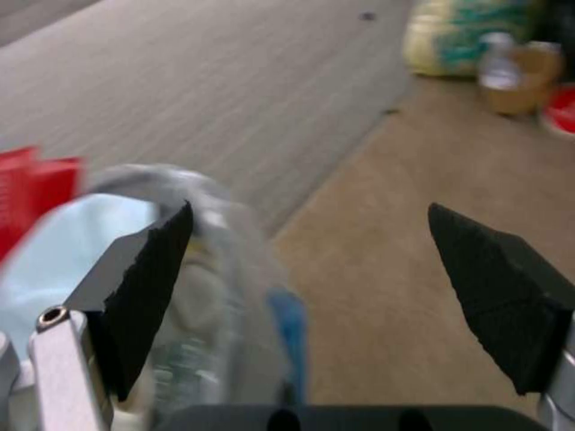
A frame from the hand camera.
Checking pixel (113, 149) against pixel (247, 32), the one with less depth is pixel (113, 149).
The image puts pixel (47, 263) at a depth of 18.0 cm.
Relative to the camera, pixel (335, 366) sits at a depth of 47.6 cm.
Looking at pixel (285, 107) and pixel (504, 46), what sits nearer the lens is pixel (504, 46).
